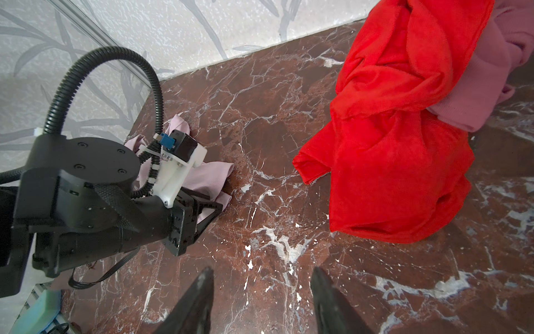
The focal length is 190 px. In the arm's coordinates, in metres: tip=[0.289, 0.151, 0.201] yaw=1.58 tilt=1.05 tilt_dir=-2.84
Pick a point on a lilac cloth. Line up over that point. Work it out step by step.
Lilac cloth: at (206, 177)
Spot straight below the gripper: (324, 277)
Offset right in the image ≈ -0.187 m
Offset up in the image ≈ 0.161 m
Image right, in the arm's axes = (cos(yaw), sin(yaw)) = (cos(1.58), sin(1.58)) = (-0.009, 1.000)
Image up, in the arm's axes = (-sin(yaw), cos(yaw)) = (-1.000, -0.009)
Move = offset right × image right + offset up × image up = -0.187 × (-0.009, 1.000) + 0.161 × (-1.000, -0.009) = (-0.159, -0.188) m
New position = tip + move = (0.289, 0.151) + (-0.159, -0.188) = (0.130, -0.037) m
Distance to move = √((-0.159)² + (-0.188)²) = 0.246 m
Lined up to begin with (within 0.02 m)? 0.246 ≥ 0.02, so no
